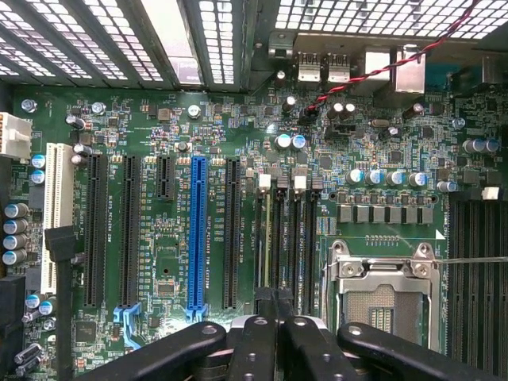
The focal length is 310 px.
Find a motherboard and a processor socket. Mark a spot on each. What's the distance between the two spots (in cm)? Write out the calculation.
Motherboard: at (202, 200), depth ≈ 18.6 cm
Processor socket: at (390, 294), depth ≈ 19.5 cm
Gap across the image ≈ 13.1 cm
Depth gap = 19.5 − 18.6 = 0.9 cm
Distance = √(gap across the image² + depth gap²) = √(13.1² + 0.9²) = 13.1 cm
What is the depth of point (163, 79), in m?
0.18
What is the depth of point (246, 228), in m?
0.19
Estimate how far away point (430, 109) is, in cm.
20.2
